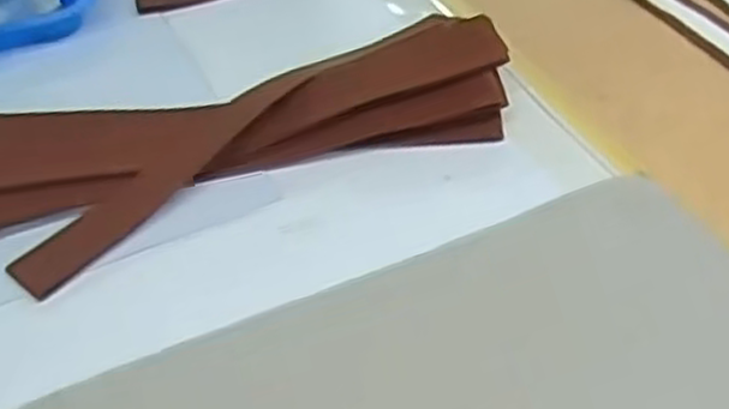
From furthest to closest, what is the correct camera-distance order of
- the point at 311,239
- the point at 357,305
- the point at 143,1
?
1. the point at 143,1
2. the point at 311,239
3. the point at 357,305

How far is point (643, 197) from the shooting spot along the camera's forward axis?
1.544 feet

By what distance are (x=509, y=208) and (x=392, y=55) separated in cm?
12.8

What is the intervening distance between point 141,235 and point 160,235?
11 mm

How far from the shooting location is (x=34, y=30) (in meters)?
0.72

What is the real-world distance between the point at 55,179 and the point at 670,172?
373mm

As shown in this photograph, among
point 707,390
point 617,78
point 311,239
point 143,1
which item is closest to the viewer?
point 707,390

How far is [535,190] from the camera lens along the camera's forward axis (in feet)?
1.74

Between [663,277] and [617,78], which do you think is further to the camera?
[617,78]

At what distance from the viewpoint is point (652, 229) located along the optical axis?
0.45 meters

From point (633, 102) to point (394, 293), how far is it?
224 millimetres

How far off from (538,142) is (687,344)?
0.586 ft

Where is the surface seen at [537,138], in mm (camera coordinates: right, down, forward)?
(108, -41, 555)

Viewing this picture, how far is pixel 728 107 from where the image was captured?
0.56 metres

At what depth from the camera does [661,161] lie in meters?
0.54

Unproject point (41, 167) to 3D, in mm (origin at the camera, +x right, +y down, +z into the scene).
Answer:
(-198, -23, 557)

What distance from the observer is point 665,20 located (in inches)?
25.21

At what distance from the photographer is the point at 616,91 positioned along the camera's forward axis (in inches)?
23.01

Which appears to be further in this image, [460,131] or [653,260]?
[460,131]

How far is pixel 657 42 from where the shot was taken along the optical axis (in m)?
0.62

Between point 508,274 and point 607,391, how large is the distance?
0.256 ft

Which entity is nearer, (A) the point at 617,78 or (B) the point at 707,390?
(B) the point at 707,390

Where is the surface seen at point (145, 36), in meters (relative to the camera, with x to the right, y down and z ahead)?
(-0.176, -0.136, 0.723)
